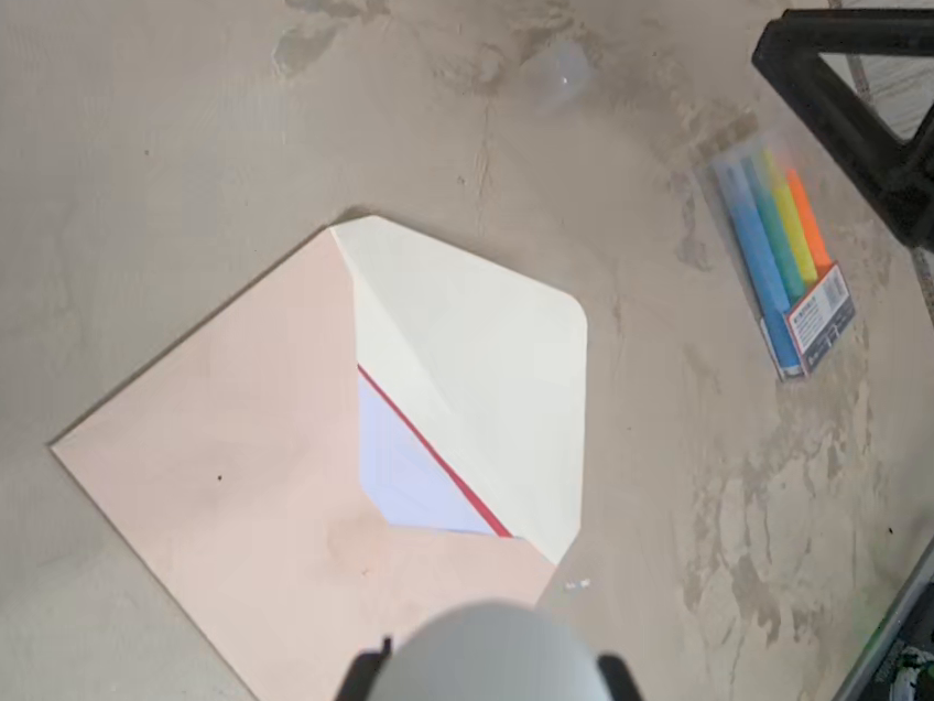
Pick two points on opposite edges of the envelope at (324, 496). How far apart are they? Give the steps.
Actual span ≈ 19.9 cm
Edges: (183, 610), (574, 298)
Span in pixels = √((574 − 183)² + (610 − 298)²) = 500 px
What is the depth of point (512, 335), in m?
0.321
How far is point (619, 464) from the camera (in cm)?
34.7
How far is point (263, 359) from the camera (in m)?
0.247
